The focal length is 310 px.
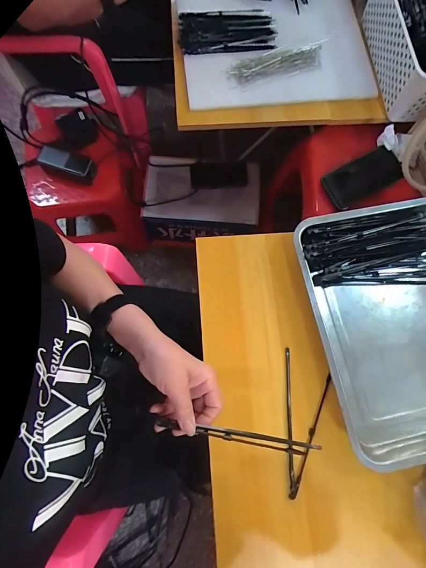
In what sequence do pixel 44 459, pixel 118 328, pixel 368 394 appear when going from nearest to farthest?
pixel 44 459
pixel 118 328
pixel 368 394

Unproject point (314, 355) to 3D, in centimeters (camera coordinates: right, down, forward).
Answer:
(14.6, 10.3, 45.3)

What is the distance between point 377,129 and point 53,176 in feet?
2.441

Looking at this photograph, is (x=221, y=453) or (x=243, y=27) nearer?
(x=221, y=453)

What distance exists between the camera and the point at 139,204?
2.816ft

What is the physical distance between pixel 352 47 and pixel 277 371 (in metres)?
0.732

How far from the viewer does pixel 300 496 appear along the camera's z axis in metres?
0.404

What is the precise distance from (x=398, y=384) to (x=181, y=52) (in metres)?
0.699

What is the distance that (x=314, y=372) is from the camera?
446 millimetres

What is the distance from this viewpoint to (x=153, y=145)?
89.8 centimetres

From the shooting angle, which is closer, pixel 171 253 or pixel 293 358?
pixel 293 358

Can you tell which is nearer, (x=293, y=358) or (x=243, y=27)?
(x=293, y=358)

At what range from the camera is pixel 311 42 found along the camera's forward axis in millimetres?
603

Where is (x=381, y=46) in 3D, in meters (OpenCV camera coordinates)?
(0.319, -0.449, 0.596)

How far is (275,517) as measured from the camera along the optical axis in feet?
1.310

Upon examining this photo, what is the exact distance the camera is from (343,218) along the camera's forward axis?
47.1 centimetres

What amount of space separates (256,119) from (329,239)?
0.288 meters

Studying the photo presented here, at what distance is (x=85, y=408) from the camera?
13.99 inches

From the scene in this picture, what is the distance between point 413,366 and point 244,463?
0.283 m

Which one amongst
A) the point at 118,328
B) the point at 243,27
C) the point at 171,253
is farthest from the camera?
the point at 171,253

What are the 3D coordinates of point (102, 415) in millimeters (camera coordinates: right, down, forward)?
(-149, 178, 425)

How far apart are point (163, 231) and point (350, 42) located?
62.6 cm

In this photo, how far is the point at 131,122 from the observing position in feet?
2.800
